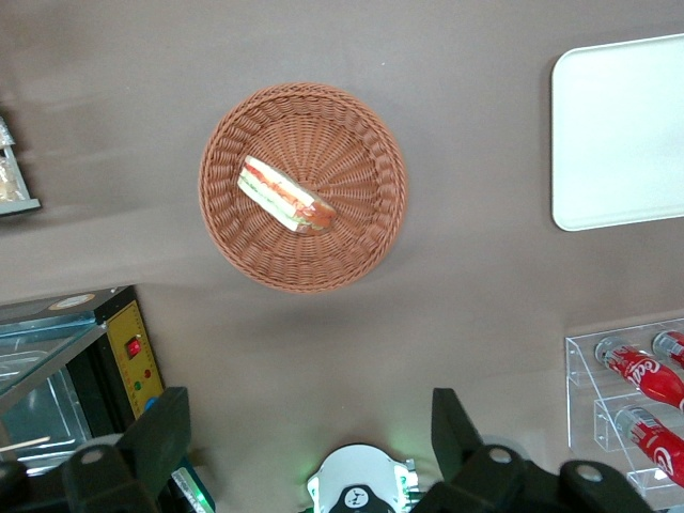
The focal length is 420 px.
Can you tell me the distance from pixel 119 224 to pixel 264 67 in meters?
0.33

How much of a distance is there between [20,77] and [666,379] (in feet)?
3.31

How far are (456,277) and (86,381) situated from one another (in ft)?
1.85

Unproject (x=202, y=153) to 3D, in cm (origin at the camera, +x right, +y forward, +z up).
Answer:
(-21.3, 61.8, 16.3)

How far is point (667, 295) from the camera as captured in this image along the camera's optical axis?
0.69 m

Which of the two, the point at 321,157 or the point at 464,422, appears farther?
the point at 321,157

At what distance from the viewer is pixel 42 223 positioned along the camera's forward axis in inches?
25.12

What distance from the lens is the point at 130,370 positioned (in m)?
0.61

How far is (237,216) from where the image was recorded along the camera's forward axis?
2.066 feet

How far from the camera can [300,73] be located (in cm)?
59.2

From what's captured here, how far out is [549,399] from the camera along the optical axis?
0.74m

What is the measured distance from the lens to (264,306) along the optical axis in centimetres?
68.3

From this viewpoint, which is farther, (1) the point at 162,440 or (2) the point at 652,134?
(2) the point at 652,134

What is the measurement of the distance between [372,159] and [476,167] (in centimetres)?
16.3

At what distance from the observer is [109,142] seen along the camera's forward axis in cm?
61.0

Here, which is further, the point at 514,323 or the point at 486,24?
the point at 514,323

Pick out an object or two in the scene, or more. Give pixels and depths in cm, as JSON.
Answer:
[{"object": "basket", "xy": [363, 230], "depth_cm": 63.3}]

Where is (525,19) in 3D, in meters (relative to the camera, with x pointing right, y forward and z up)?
(0.254, 0.581, 0.342)
